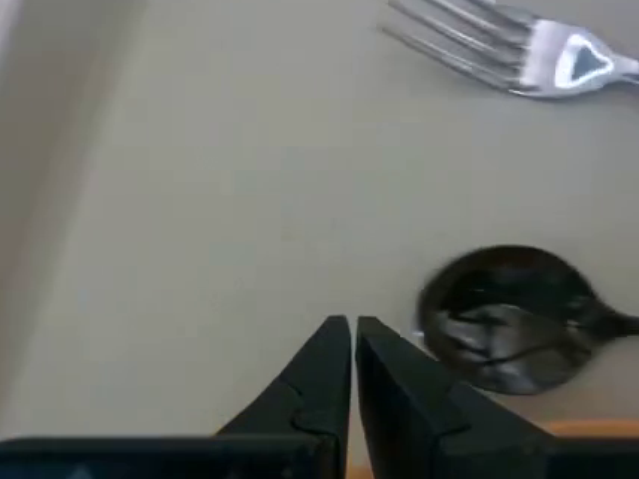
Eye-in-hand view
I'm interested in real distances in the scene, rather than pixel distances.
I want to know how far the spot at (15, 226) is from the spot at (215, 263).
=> Close to 69 millimetres.
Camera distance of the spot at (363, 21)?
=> The depth is 148 millimetres.
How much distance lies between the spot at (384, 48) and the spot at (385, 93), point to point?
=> The distance is about 14 millimetres.
